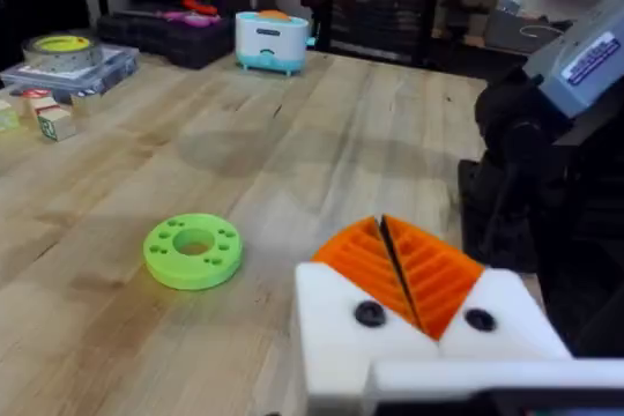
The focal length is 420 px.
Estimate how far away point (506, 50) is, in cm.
150.9
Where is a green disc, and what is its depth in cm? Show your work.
Position in the image: (193, 244)
Opposite edges: (143, 251), (240, 251)
Apparent size = 240 - 143 = 97 px
True size ≈ 8.5 cm
Distance from the camera = focal length · true size / apparent size = 420 · 8.5 / 97 = 36.8 cm
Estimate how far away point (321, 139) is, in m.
0.60
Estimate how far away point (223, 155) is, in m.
0.55
